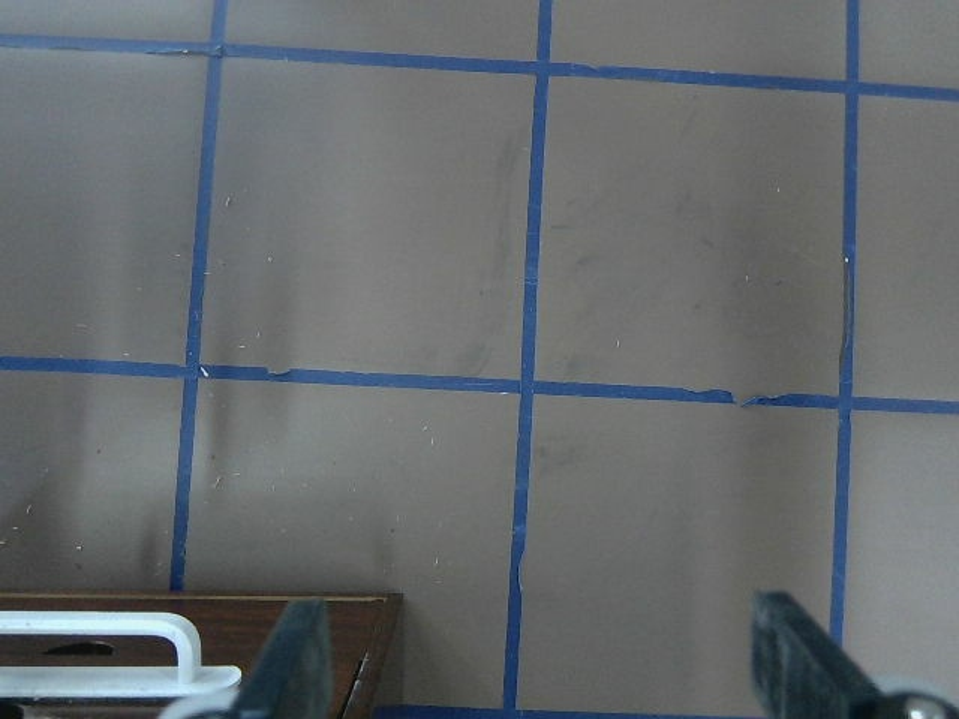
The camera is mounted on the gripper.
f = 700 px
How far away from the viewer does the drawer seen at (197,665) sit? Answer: approximately 360mm
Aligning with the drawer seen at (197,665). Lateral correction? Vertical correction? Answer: left 162mm and down 120mm
